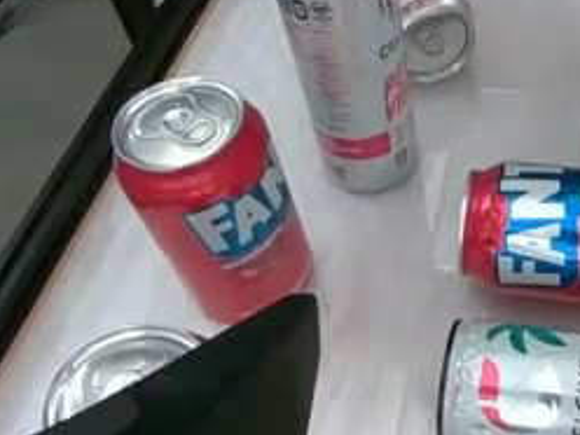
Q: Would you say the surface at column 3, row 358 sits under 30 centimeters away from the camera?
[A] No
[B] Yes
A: A
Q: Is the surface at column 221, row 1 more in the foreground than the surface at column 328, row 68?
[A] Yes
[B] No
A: B
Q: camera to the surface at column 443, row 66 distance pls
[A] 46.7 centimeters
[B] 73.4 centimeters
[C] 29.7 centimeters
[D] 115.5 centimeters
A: A
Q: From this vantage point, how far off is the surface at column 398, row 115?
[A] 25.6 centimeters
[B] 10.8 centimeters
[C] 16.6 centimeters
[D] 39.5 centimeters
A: D
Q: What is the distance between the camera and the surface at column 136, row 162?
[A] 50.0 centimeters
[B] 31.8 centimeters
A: B
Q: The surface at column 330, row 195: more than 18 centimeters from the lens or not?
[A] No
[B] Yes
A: B
